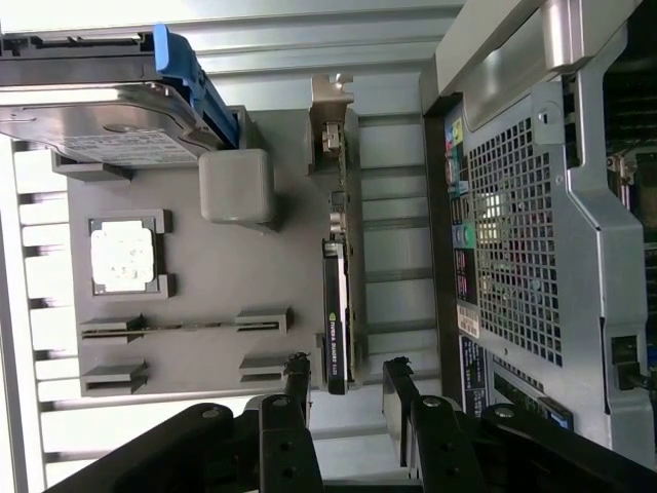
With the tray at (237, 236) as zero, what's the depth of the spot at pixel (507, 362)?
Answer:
Just about -8.0 cm.
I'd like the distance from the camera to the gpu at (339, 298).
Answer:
Close to 23.1 cm.
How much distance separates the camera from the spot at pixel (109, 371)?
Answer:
It's roughly 29.2 cm from the lens.
